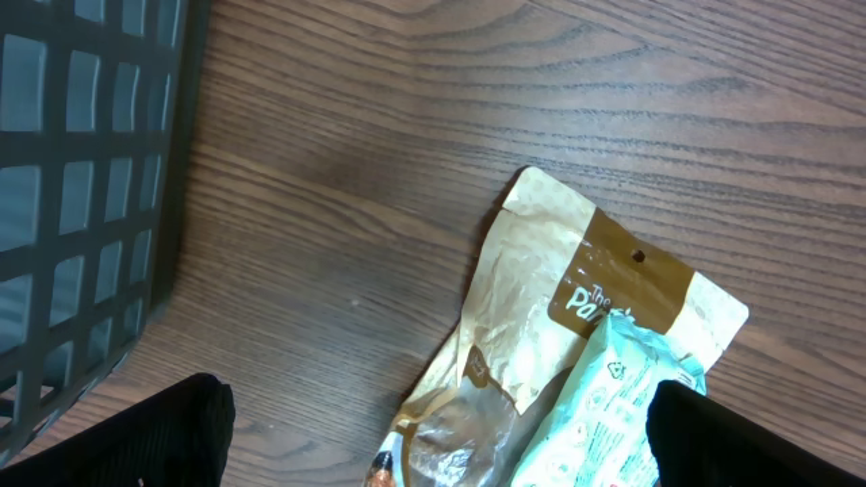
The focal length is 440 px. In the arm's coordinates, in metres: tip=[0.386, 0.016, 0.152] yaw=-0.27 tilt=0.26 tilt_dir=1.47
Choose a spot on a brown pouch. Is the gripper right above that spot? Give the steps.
Brown pouch: at (566, 268)
Spot straight below the gripper: (445, 249)
Offset right in the picture ≈ 0.062 m
Offset up in the picture ≈ -0.003 m
Picture right, in the arm's axes = (cos(yaw), sin(yaw)) = (cos(-0.27), sin(-0.27)) = (0.964, -0.267)
Picture up, in the arm's axes = (-sin(yaw), cos(yaw)) = (0.267, 0.964)
Move = offset right × picture right + offset up × picture up = 0.062 × (0.964, -0.267) + (-0.003) × (0.267, 0.964) = (0.059, -0.019) m
Target = tip + move = (0.386, 0.016) + (0.059, -0.019) = (0.445, -0.003) m
Distance to move = √(0.059² + (-0.019)²) = 0.062 m
Lined up (within 0.02 m)? 0.062 ≥ 0.02, so no
